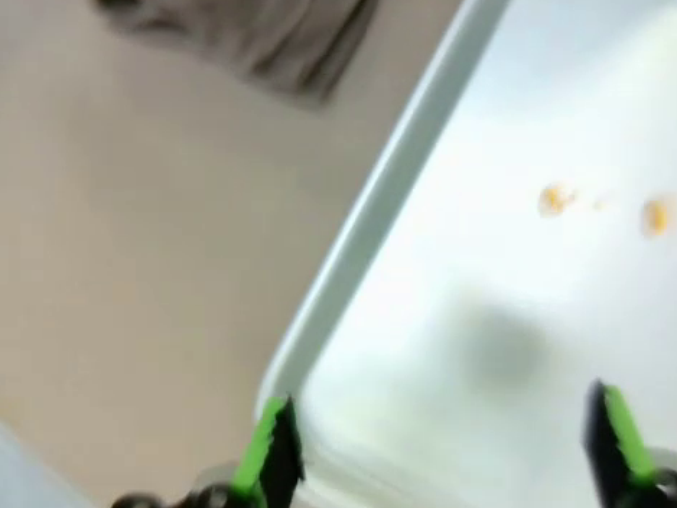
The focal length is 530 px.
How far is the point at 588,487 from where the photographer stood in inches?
9.35

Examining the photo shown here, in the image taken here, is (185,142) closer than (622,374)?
No

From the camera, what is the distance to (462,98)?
0.247 m

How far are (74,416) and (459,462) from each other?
237mm

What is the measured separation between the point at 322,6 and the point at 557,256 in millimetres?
166

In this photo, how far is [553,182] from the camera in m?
0.240

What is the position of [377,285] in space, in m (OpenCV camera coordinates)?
(0.019, 0.015, 0.257)

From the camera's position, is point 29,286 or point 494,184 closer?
point 494,184

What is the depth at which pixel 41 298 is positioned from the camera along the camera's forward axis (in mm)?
301

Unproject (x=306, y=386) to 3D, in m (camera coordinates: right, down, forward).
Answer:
(-0.016, 0.068, 0.266)

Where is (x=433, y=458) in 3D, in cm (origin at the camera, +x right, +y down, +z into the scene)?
(4.9, 10.5, 25.4)

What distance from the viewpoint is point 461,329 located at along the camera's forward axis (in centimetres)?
25.0

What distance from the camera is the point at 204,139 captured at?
274mm

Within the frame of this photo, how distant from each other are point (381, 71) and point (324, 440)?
193mm

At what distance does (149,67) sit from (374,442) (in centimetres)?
24.3

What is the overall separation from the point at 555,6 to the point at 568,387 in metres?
0.194

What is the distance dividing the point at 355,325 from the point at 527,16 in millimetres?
181

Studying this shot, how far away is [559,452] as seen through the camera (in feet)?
0.790

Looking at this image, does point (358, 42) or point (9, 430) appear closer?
point (358, 42)

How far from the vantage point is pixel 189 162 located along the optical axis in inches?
10.88

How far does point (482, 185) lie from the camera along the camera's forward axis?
24.7cm
